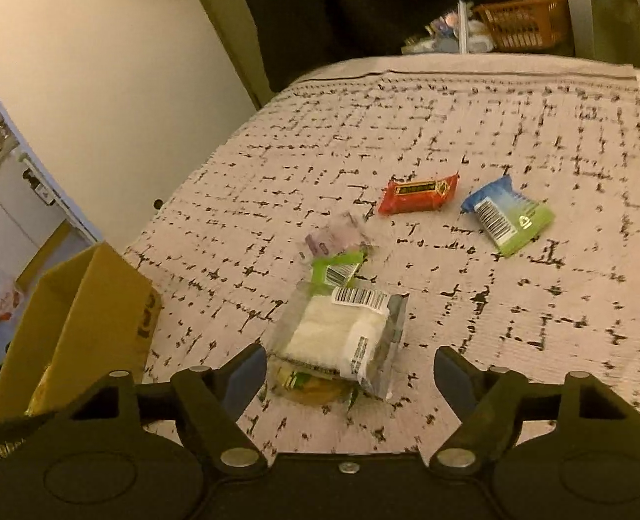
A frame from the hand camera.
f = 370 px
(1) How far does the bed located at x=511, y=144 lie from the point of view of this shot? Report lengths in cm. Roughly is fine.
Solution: 30 cm
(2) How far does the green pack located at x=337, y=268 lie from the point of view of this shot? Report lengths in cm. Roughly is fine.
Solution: 26 cm
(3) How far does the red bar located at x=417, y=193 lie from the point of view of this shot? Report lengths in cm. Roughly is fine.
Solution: 29 cm
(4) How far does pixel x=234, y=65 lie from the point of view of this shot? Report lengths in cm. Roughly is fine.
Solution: 148 cm
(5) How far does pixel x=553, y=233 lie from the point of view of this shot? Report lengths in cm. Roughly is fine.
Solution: 22 cm
